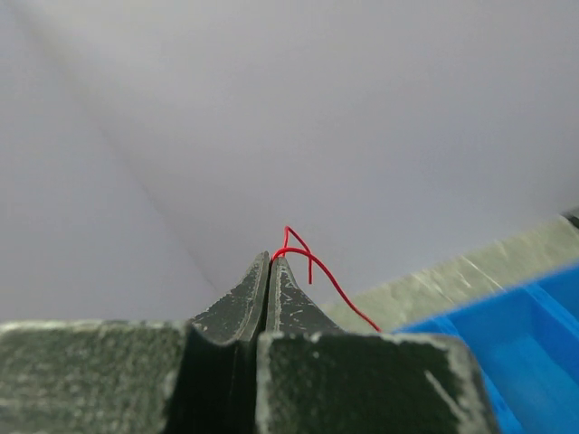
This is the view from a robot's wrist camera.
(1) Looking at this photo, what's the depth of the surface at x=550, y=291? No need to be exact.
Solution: Around 23 inches.
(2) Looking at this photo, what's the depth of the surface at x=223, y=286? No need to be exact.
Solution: Around 36 inches.
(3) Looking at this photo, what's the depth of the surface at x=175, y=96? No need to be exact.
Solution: Around 26 inches.
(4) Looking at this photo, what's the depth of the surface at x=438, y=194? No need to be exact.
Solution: Around 31 inches.
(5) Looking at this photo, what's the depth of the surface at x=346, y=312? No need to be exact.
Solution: Around 34 inches.
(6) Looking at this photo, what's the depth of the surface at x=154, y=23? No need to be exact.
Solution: Around 24 inches.
